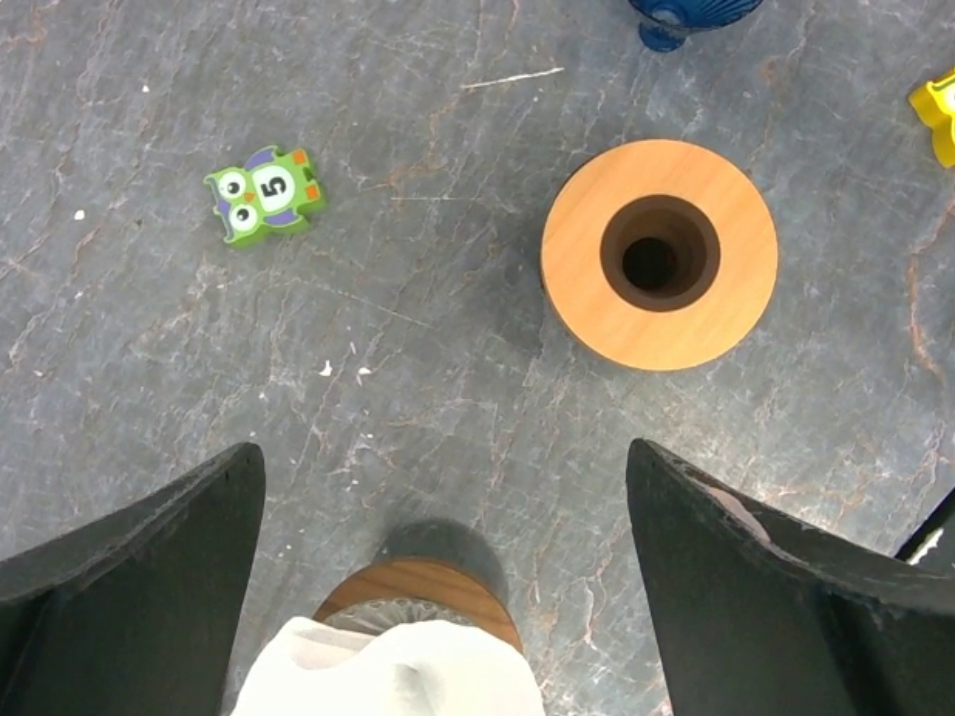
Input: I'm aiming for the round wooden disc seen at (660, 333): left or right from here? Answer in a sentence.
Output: Relative to my fingers, the round wooden disc seen at (660, 333) is on my right.
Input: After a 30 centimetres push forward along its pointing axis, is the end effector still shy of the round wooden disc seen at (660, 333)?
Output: No
